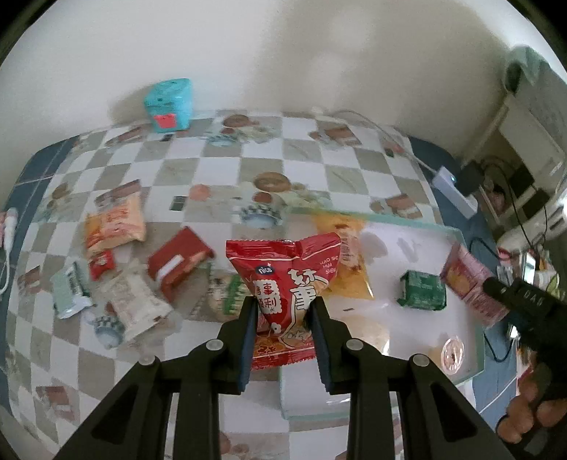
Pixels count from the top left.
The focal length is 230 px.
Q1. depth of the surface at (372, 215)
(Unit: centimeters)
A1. 27.7 cm.

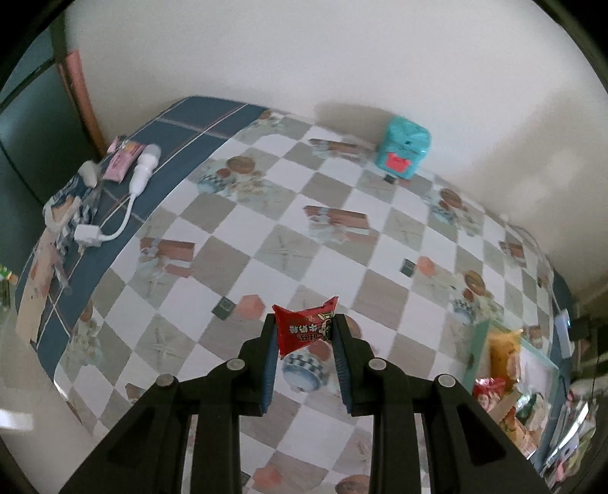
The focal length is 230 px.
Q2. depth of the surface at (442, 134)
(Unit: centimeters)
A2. 33.6 cm.

